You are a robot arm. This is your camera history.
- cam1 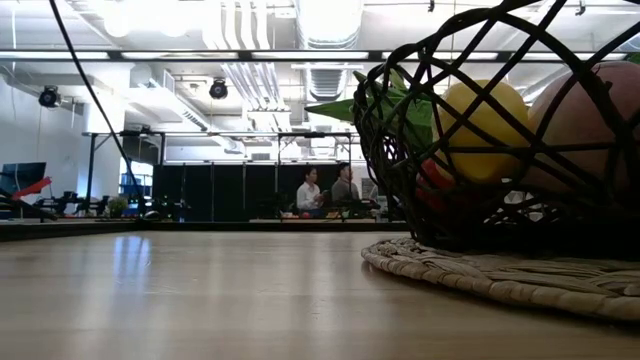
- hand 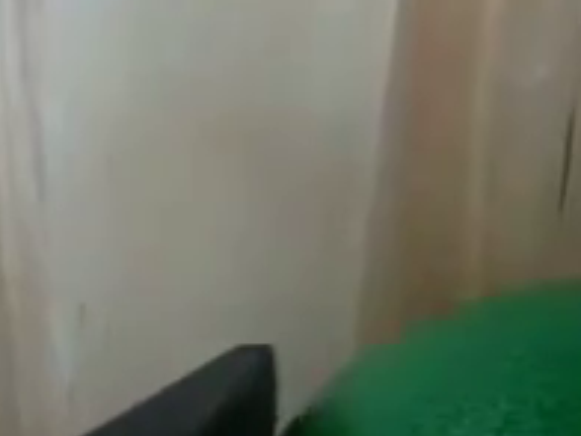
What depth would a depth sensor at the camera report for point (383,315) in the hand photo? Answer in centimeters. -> 11.5
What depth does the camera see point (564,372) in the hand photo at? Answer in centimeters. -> 8.4
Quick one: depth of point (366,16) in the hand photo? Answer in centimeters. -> 10.1
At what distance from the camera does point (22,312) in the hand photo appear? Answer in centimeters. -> 12.1
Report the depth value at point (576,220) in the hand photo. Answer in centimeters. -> 10.7
